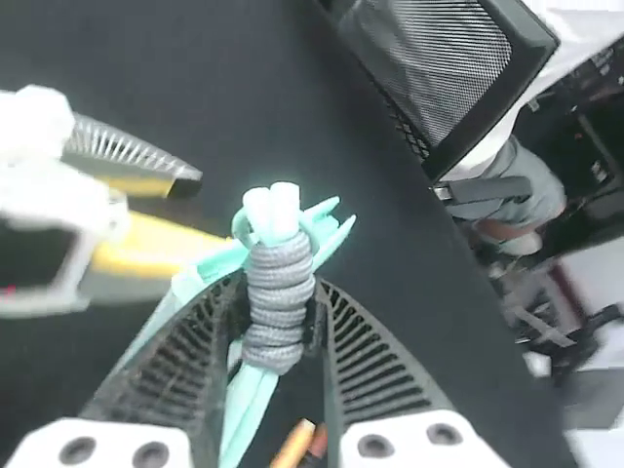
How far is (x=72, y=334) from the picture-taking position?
0.963 ft

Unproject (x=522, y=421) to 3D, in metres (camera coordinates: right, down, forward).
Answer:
(0.211, 0.190, 0.434)

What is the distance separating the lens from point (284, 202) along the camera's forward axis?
125mm

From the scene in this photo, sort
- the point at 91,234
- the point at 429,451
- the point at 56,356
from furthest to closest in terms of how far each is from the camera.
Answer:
the point at 56,356 → the point at 91,234 → the point at 429,451

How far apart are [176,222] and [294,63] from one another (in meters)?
0.237

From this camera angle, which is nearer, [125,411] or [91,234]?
[125,411]

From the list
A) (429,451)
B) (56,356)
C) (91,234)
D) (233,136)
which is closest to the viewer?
(429,451)

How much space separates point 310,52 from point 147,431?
1.588ft

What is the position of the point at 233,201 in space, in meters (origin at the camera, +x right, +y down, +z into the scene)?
(-0.062, -0.022, 0.379)

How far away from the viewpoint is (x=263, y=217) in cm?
12.3

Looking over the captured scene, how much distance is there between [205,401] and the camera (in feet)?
0.296

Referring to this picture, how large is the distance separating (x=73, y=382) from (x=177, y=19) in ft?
1.072

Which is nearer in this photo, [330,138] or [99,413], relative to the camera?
[99,413]

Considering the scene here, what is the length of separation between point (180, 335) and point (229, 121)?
325 millimetres

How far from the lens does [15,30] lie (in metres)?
0.355

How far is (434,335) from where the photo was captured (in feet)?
1.398

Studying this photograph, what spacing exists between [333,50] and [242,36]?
117 millimetres

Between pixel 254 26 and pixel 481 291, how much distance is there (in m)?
0.369

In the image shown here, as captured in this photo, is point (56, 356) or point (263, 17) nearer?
point (56, 356)

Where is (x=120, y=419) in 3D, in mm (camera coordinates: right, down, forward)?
(-35, 36, 83)

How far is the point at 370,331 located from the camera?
110mm

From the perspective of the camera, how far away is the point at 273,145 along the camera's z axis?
0.420m

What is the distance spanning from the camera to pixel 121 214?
13.9 centimetres
